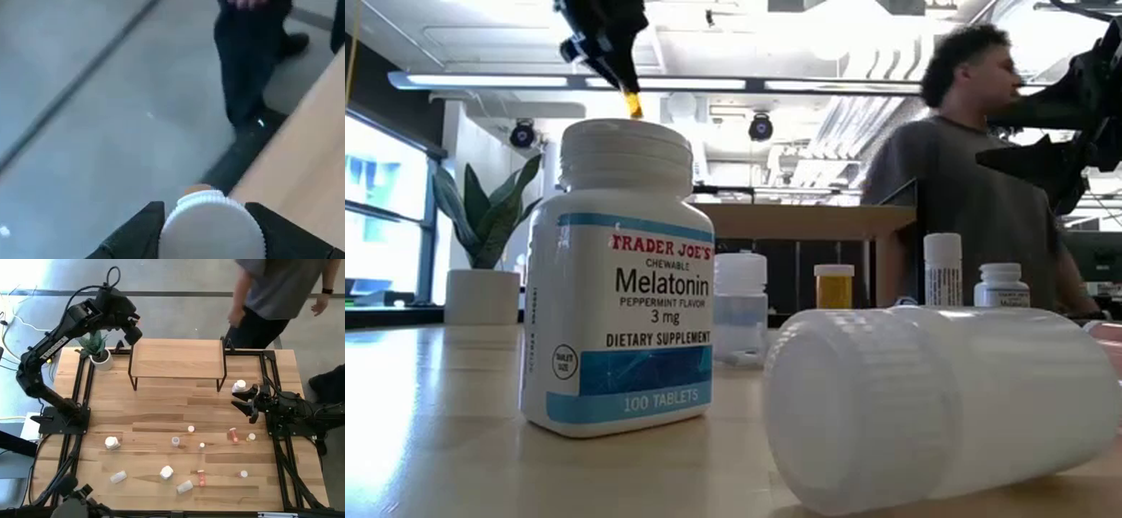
What is the distance between the camera and the white-capped orange bottle at (211, 253)? about 0.08 m
What is the distance between the camera and the surface at (207, 248)? about 0.08 m
What is the distance between the camera and the surface at (193, 69)? about 1.69 m
What is the distance between the camera and the surface at (111, 150)? about 1.59 m
What is the distance between the camera and the surface at (118, 199)? about 1.45 m
